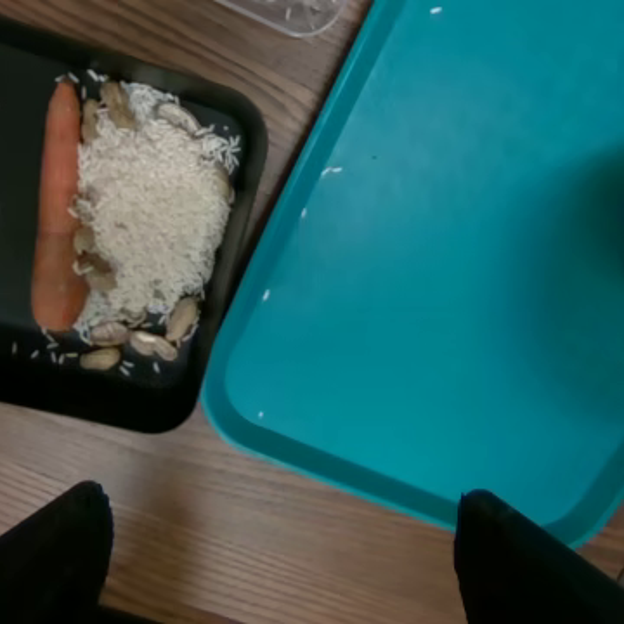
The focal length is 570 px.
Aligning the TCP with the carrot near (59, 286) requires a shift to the left.
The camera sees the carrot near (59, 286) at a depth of 0.29 m.
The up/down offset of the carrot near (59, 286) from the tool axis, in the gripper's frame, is 0.04 m down.
